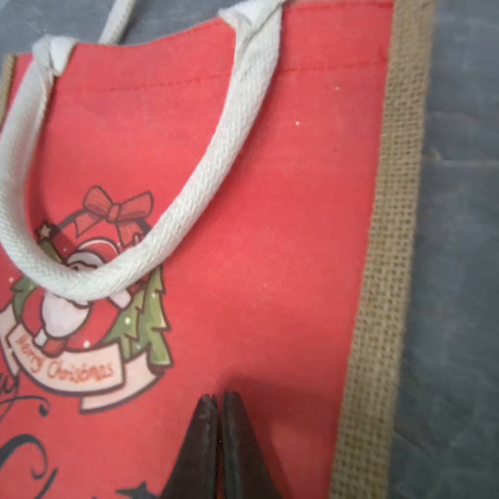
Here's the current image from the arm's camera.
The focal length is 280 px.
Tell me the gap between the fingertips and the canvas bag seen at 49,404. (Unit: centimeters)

7.8 centimeters

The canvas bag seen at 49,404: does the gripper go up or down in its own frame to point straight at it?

down

